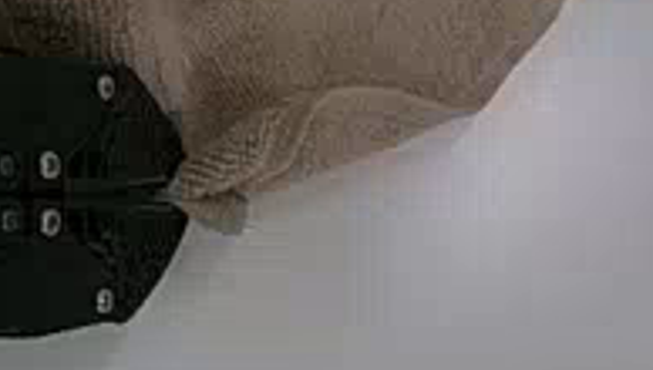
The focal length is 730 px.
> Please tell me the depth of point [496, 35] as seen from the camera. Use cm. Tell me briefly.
From where the picture was taken, point [496, 35] is about 29.3 cm away.
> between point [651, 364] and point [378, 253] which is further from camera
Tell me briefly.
When point [651, 364] and point [378, 253] are compared by camera distance, the farther is point [651, 364].
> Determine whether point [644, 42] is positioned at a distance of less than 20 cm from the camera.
nope
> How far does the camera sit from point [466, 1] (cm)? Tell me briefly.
From the viewpoint of this photo, point [466, 1] is 28.7 cm away.
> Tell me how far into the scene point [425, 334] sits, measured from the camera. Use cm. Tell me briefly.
In this image, the depth of point [425, 334] is roughly 27.9 cm.
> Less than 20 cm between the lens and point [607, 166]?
nope
